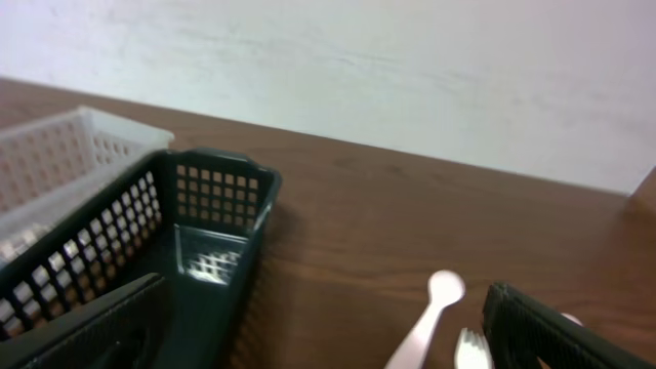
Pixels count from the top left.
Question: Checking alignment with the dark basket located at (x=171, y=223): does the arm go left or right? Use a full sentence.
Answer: With respect to the fingers, the dark basket located at (x=171, y=223) is located on the left.

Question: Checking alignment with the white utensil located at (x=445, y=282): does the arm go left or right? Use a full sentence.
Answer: With respect to the fingers, the white utensil located at (x=445, y=282) is located on the right.

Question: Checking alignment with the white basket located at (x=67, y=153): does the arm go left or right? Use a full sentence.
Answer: With respect to the fingers, the white basket located at (x=67, y=153) is located on the left.

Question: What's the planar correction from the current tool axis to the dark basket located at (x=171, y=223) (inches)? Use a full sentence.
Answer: In gripper coordinates, pointing the fingers straight at the dark basket located at (x=171, y=223) calls for a shift of 6.4 in left and 4.4 in down.

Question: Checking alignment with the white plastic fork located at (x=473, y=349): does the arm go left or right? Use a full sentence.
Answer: With respect to the fingers, the white plastic fork located at (x=473, y=349) is located on the right.

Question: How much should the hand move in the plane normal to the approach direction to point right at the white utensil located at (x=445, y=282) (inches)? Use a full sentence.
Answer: The sideways and vertical offset from the gripper's axis to the white utensil located at (x=445, y=282) is 4.9 in right and 6.6 in down.

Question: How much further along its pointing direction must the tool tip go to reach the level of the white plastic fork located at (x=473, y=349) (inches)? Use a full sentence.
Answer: In the gripper's forward direction, the gap from the tips to the white plastic fork located at (x=473, y=349) measures 4.9 in.

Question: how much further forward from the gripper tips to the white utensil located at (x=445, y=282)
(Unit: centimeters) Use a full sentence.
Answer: Ignoring sideways offset, the white utensil located at (x=445, y=282) is ahead of the fingertips along the gripper's axis by 20.1 cm.

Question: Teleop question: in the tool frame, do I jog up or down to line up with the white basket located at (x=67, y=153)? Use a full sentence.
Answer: In the tool frame, pointing straight at the white basket located at (x=67, y=153) requires the gripper to move down.

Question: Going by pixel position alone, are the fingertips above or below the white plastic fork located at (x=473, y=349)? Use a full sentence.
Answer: In the shot, the fingertips are above the white plastic fork located at (x=473, y=349).

